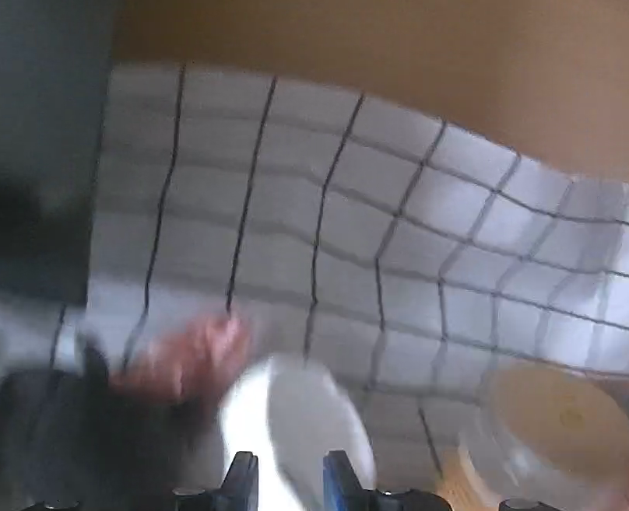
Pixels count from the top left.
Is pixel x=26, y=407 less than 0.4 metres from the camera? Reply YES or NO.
YES
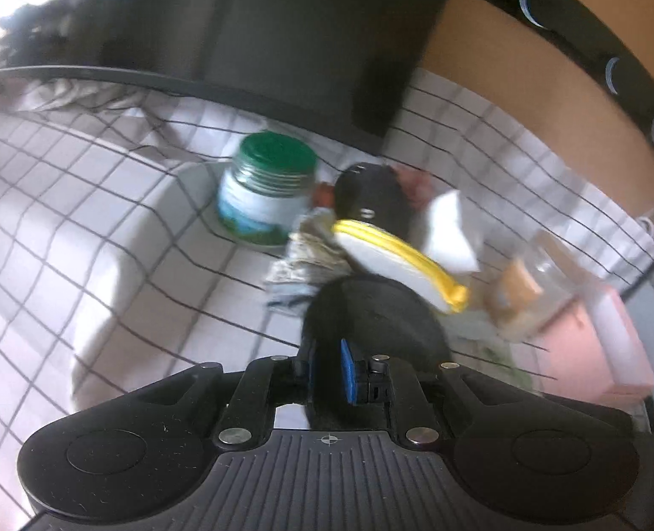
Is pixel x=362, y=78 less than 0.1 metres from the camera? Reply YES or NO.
NO
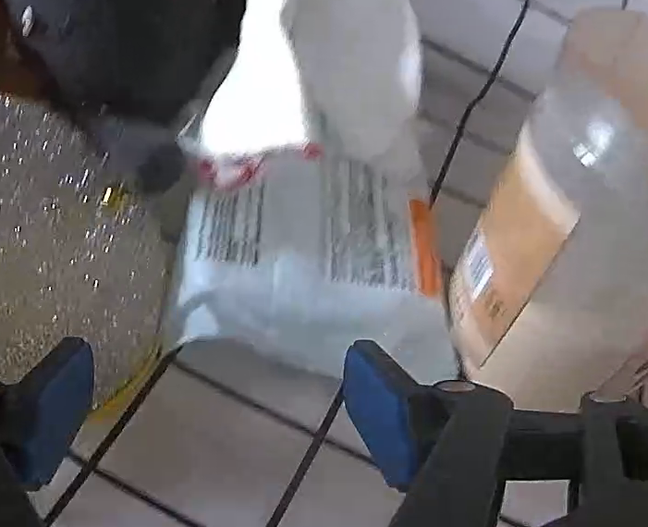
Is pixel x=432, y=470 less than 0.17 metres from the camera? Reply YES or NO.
YES
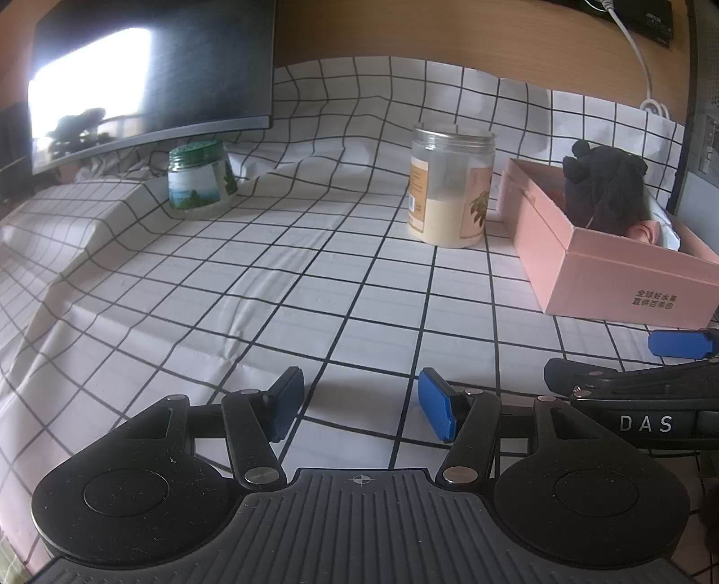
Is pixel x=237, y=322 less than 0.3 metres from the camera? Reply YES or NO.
YES
